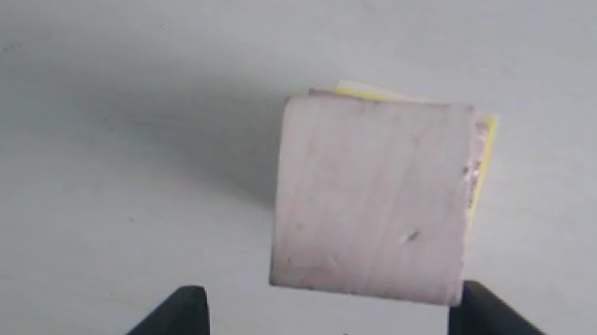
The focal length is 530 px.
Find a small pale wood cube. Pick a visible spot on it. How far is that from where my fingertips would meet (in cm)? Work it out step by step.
Where the fingertips would meet: pixel (329, 323), depth ≈ 12.0 cm
Small pale wood cube: pixel (371, 222), depth ≈ 10.3 cm
Ahead = object depth − fingertip depth = 10.3 − 12.0 = -1.7 cm
Right of the fingertips ≈ 0.8 cm
Down from the fingertips ≈ -2.4 cm
Total distance = √(ahead² + right² + down²) = √((-1.7)² + 0.8² + (-2.4)²) = 3.0 cm
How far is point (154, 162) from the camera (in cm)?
35.4
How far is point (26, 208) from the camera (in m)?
0.37
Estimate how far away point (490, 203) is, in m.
0.32
